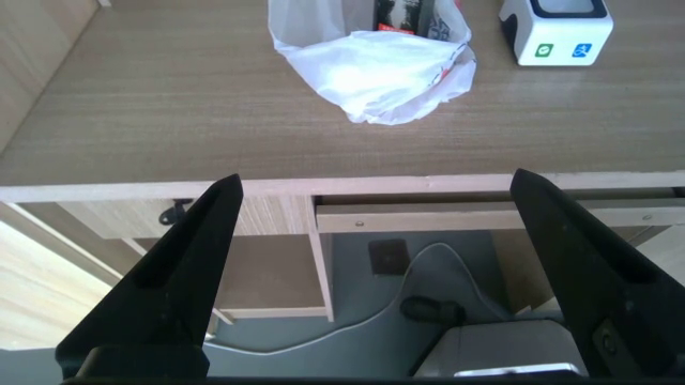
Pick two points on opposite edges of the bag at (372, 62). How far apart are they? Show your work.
Physical size ~ 20.1 cm
Opposite edges: (289, 62), (475, 62)
Size in the image = 475 - 289 = 186 px
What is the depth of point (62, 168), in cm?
34.4
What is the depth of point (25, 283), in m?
0.488
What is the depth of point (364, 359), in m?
0.862
